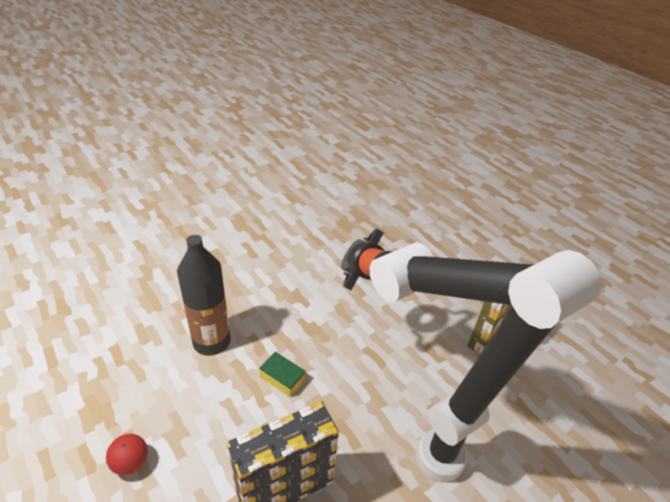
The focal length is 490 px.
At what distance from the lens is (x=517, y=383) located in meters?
1.11

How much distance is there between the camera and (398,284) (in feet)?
2.33

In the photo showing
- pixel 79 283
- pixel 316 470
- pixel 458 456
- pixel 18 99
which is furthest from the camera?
pixel 18 99

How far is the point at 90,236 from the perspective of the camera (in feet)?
4.57

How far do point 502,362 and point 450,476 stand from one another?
36.1 centimetres

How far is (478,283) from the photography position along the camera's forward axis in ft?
2.08

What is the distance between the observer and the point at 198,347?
3.627ft

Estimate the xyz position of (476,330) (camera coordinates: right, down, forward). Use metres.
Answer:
(0.325, 0.184, 1.135)

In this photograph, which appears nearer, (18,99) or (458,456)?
(458,456)

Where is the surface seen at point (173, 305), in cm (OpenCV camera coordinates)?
(-40.0, 13.6, 122.2)

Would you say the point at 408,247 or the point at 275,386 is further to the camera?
the point at 275,386

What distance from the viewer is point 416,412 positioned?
1.04 meters

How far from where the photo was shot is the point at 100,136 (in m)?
1.80

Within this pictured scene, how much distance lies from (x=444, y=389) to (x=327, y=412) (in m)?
0.38

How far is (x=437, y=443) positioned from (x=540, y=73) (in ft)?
7.30

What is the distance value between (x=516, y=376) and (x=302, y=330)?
19.91 inches

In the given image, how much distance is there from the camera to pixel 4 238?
1.37m

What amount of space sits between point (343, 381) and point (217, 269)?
37.2 centimetres

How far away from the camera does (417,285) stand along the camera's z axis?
71.1 centimetres

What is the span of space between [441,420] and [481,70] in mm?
2123

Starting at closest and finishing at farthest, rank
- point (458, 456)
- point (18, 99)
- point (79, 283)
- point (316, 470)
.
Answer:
point (316, 470)
point (458, 456)
point (79, 283)
point (18, 99)

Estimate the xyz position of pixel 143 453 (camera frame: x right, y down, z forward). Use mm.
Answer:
(-349, 368, 897)
